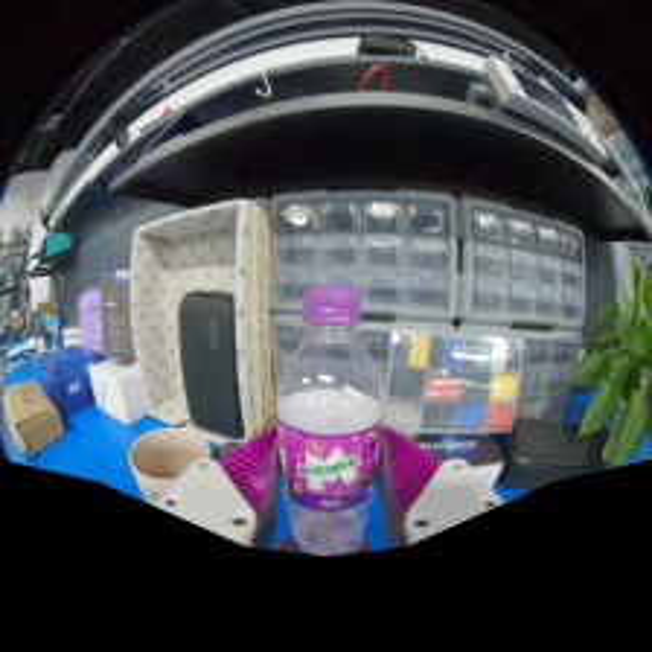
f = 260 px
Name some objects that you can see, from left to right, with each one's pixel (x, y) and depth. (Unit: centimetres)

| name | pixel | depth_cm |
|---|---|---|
| dark gray box | [117, 318] | 39.7 |
| beige cup | [158, 458] | 20.8 |
| black rectangular case | [208, 330] | 30.7 |
| white fabric basket | [225, 245] | 36.6 |

